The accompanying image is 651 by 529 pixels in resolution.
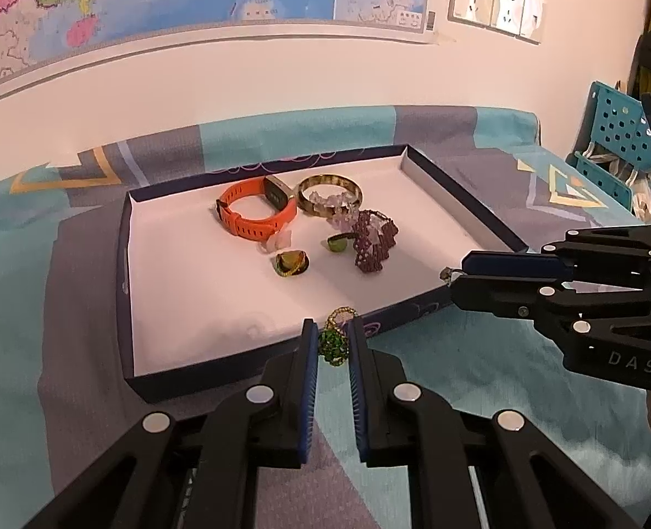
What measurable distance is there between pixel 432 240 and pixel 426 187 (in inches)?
3.27

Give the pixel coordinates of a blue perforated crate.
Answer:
(613, 124)

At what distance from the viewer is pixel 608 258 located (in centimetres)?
12.7

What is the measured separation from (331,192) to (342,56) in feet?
0.590

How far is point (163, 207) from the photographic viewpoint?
0.279m

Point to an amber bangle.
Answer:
(330, 193)

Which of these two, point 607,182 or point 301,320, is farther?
point 607,182

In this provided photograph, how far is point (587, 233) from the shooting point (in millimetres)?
149

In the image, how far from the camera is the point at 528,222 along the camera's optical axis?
1.046ft

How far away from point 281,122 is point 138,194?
18.3 centimetres

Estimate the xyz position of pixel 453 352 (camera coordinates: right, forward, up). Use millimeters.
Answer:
(84, 208, -60)

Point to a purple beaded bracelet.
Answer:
(374, 240)

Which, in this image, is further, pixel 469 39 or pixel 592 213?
pixel 469 39

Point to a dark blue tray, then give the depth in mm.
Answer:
(124,273), 202 mm

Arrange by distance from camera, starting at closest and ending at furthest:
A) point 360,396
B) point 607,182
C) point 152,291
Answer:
point 360,396
point 152,291
point 607,182

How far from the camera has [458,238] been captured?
11.48 inches

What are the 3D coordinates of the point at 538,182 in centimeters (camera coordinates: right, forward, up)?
(29.5, 39.2, 10.9)

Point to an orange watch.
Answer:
(253, 218)

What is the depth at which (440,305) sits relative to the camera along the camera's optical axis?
0.745 feet

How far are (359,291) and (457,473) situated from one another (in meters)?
0.188

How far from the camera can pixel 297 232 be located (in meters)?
0.279

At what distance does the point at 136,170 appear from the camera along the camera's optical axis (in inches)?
12.51
